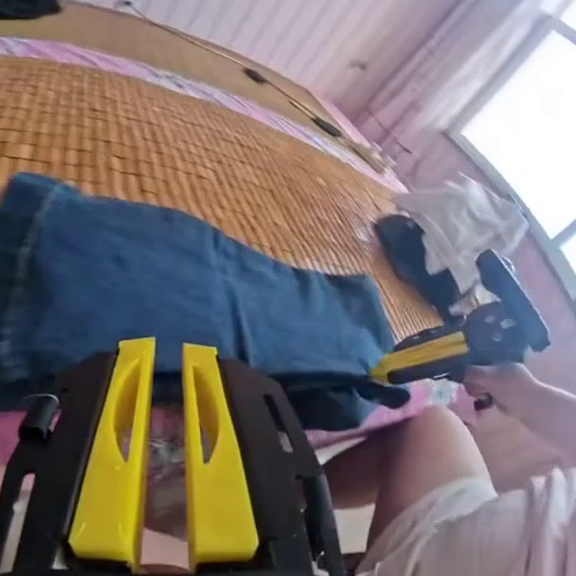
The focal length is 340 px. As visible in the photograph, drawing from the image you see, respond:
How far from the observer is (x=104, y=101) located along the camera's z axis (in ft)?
2.057

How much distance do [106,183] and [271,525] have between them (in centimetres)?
52.6

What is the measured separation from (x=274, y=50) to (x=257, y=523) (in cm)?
243.4

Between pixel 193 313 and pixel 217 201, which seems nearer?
pixel 193 313

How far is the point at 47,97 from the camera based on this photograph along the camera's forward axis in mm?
526

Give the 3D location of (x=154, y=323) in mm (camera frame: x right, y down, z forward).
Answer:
(-127, 32, 308)

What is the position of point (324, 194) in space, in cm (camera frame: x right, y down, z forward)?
(11.0, -26.2, 97.8)

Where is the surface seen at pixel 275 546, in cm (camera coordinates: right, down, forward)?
(0.1, 5.0, 5.6)

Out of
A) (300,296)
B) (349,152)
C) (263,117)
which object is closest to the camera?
(300,296)

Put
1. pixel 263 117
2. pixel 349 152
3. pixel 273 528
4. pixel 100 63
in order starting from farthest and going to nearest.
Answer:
pixel 349 152
pixel 263 117
pixel 100 63
pixel 273 528

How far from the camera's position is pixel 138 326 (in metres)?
0.290

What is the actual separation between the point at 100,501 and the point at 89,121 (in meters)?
0.694

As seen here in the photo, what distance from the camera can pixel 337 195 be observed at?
3.414ft

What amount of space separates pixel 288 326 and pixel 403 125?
7.963 feet

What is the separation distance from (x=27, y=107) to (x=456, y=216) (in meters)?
1.052

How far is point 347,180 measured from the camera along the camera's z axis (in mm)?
1239

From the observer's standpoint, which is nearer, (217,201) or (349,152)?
(217,201)

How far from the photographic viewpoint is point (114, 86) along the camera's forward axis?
0.701 m

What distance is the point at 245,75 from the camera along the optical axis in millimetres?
1490

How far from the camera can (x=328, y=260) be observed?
0.744 metres

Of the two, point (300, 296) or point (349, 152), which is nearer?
point (300, 296)

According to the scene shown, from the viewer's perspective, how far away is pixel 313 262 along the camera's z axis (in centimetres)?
69.1

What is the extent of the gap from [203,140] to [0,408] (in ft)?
2.341
